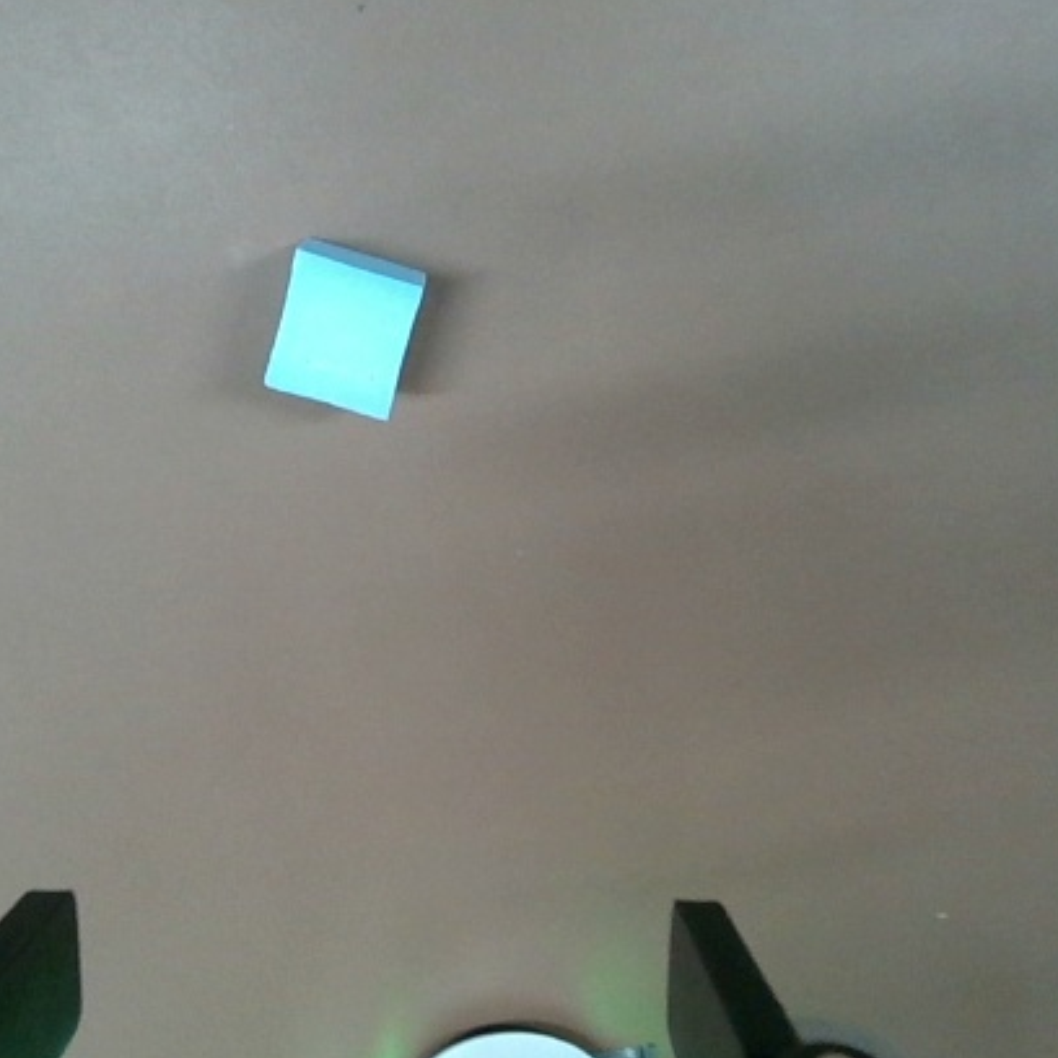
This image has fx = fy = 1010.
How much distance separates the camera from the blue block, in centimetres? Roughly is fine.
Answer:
44
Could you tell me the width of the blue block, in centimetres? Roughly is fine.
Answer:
6
